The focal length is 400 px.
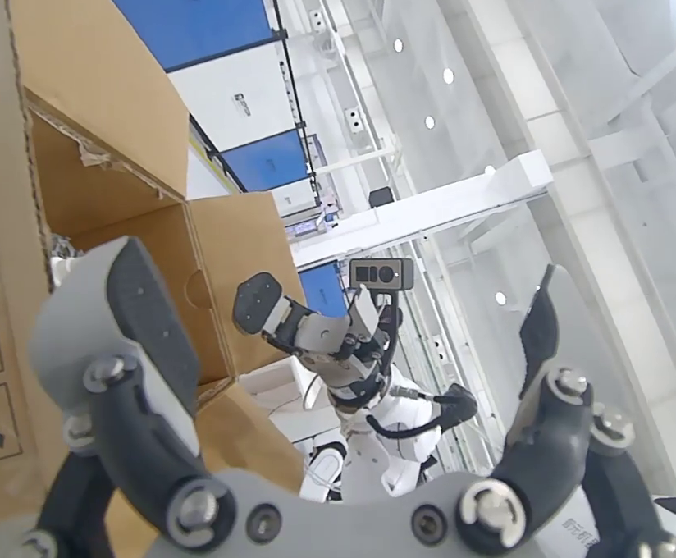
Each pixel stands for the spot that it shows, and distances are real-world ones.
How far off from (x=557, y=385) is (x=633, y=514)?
0.024 m

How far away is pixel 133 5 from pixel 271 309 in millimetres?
2849

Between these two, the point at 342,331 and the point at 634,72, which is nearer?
the point at 342,331

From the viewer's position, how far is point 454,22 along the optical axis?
16.122 feet

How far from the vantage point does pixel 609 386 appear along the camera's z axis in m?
0.081

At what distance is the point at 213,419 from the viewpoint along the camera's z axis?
13.99 inches

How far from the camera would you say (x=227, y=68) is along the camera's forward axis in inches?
116.68

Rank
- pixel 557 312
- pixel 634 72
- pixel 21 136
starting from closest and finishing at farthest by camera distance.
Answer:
1. pixel 557 312
2. pixel 21 136
3. pixel 634 72

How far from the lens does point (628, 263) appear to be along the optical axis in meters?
4.307

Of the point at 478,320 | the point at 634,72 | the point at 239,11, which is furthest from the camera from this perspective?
the point at 478,320

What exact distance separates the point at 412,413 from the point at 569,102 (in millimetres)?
5066

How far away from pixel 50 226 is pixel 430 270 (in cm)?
679.6

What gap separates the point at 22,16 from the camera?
0.707 feet

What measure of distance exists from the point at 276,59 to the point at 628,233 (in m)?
4.170

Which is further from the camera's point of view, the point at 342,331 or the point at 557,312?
the point at 342,331

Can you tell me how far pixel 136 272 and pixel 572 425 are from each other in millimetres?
98

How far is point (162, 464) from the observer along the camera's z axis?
68 millimetres

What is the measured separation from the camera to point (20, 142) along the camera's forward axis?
16.0cm

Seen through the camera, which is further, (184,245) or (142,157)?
(184,245)

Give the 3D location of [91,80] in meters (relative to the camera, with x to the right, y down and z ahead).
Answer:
(-0.191, -0.153, 0.289)

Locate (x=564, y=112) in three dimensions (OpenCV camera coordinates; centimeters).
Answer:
(263.8, -193.4, 432.3)

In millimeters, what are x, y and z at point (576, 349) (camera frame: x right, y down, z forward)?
(55, 16, 89)

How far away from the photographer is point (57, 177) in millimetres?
336
